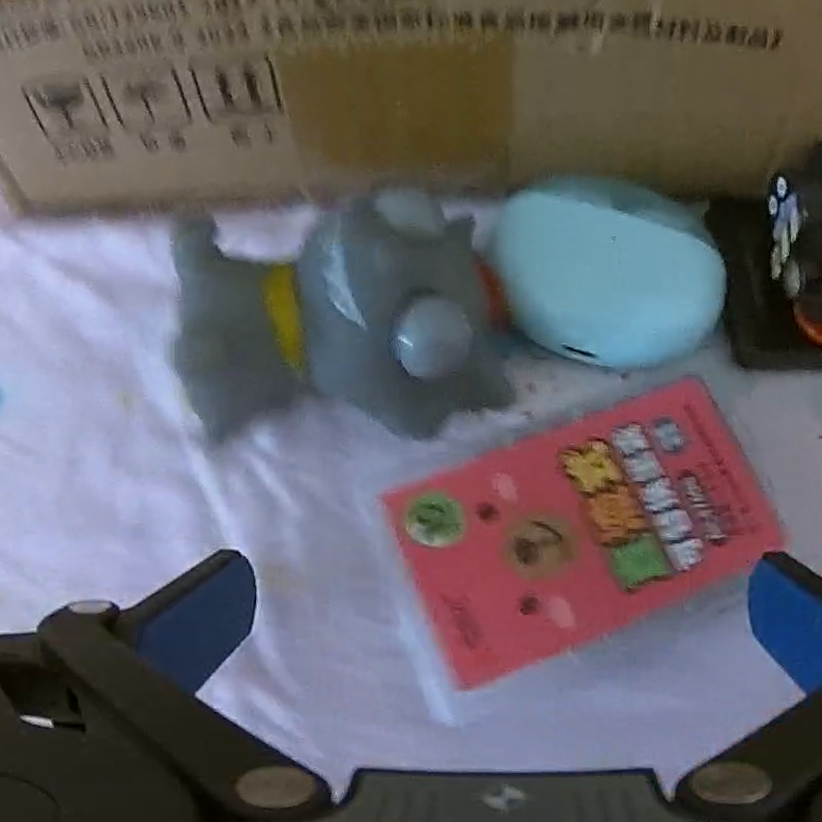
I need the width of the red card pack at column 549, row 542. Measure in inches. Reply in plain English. The width of the red card pack at column 549, row 542 is 1.7 in.
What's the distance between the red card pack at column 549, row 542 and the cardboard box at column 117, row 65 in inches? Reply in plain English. The straight-line distance between the red card pack at column 549, row 542 and the cardboard box at column 117, row 65 is 5.9 in.
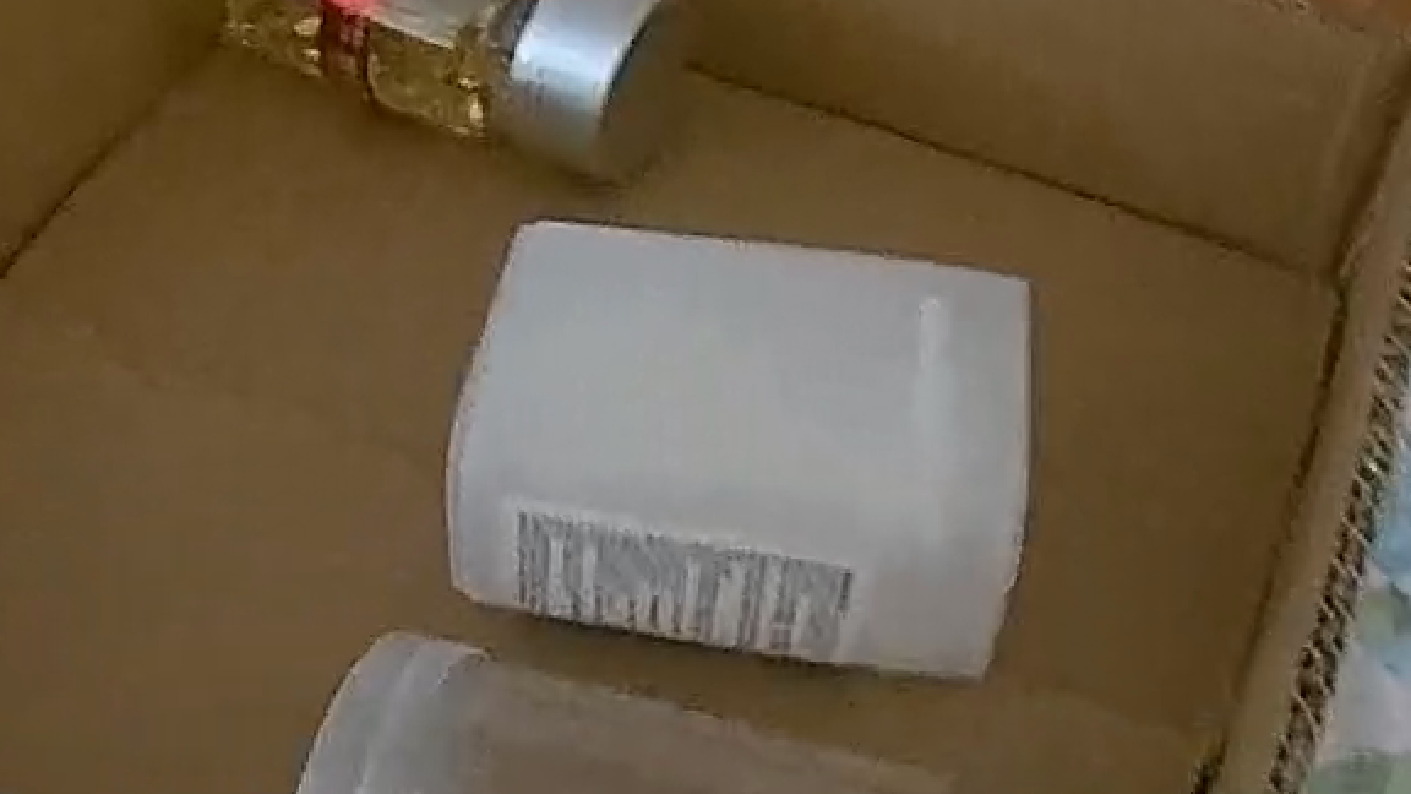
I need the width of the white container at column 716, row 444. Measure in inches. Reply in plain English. The width of the white container at column 716, row 444 is 3.3 in.
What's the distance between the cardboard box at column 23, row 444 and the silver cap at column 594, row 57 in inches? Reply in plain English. The straight-line distance between the cardboard box at column 23, row 444 and the silver cap at column 594, row 57 is 5.0 in.
